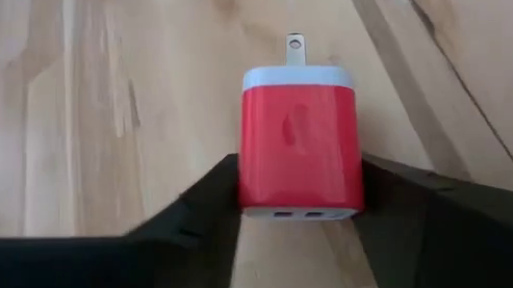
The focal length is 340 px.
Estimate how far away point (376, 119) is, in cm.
11.1
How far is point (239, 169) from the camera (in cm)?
8.9
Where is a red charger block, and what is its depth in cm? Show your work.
Position in the image: (298, 145)
Edge pixels: (240, 127), (356, 127)
Apparent span = 356 - 240 = 116 px
Real span ≈ 3.0 cm
Depth = focal length × real span / apparent span = 340 × 3.0 / 116 = 8.8 cm
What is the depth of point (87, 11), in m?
0.224
